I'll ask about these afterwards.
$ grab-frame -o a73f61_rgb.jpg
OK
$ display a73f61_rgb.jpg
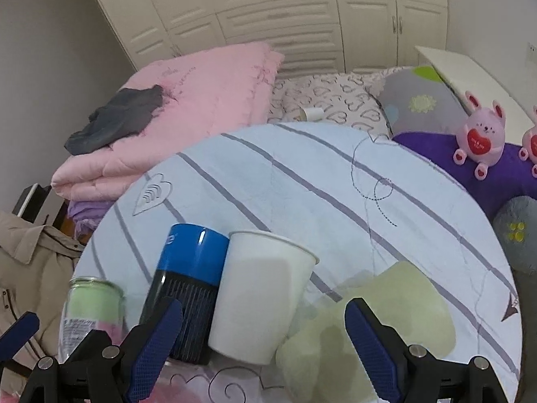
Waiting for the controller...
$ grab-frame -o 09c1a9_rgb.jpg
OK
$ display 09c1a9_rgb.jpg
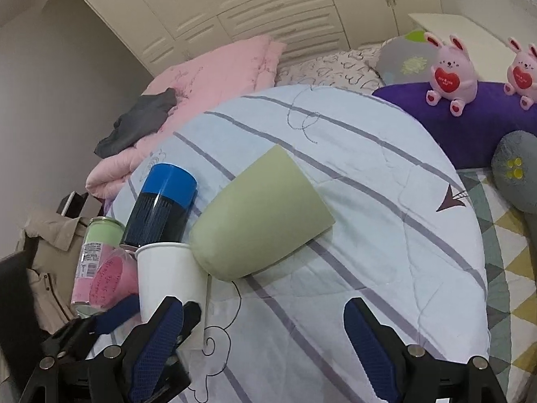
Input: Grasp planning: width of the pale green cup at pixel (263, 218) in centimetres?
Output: 7.0
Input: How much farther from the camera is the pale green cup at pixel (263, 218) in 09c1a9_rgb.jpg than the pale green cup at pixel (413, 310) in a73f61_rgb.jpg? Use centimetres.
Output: 5.4
